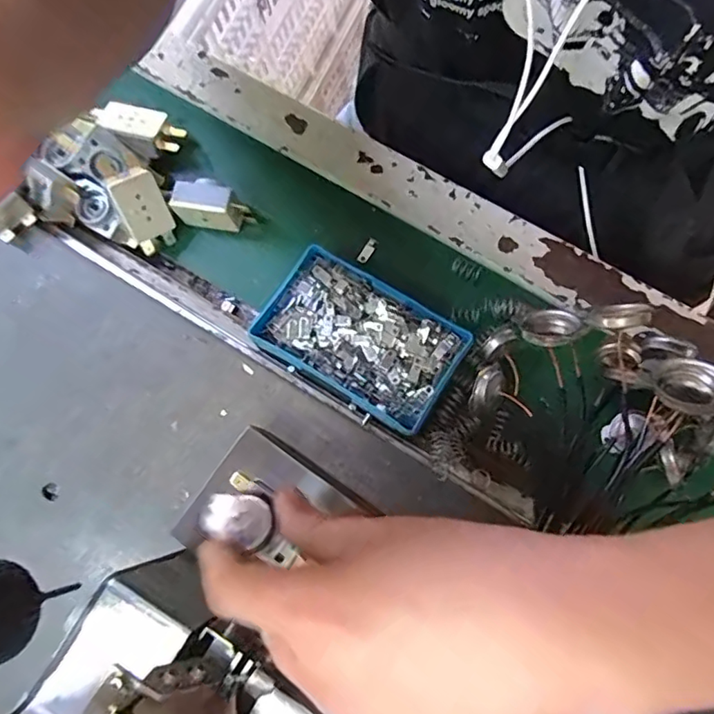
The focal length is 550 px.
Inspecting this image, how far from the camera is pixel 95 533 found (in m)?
0.31

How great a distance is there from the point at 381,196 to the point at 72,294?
0.20m

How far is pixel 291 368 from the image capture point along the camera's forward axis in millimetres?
325

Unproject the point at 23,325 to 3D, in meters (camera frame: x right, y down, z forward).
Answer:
(-0.183, -0.017, 0.321)

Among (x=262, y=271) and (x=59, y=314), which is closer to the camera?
(x=59, y=314)

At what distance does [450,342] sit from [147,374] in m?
0.17

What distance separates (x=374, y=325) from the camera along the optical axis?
1.080ft

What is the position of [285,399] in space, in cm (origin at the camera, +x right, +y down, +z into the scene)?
(-3.9, 2.4, 31.5)

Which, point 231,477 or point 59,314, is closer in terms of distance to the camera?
point 231,477

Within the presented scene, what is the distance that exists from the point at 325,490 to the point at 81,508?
140 millimetres

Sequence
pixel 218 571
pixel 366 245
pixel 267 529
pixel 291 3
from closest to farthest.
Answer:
pixel 218 571 → pixel 267 529 → pixel 366 245 → pixel 291 3

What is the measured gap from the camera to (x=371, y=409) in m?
0.32

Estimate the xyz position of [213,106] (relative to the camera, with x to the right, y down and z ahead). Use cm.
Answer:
(-9.7, -17.2, 39.2)

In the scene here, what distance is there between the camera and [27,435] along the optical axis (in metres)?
0.32

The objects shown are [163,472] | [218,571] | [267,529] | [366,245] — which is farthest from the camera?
[366,245]

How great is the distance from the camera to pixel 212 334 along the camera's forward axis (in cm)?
33.2

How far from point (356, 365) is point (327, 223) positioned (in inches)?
3.97

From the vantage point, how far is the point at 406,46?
1.108 ft

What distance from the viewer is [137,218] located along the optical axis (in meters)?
0.35

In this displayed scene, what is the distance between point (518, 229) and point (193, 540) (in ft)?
0.87

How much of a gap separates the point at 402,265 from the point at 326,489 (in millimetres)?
155

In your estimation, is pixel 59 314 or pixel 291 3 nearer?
pixel 59 314

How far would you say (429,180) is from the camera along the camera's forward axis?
364mm
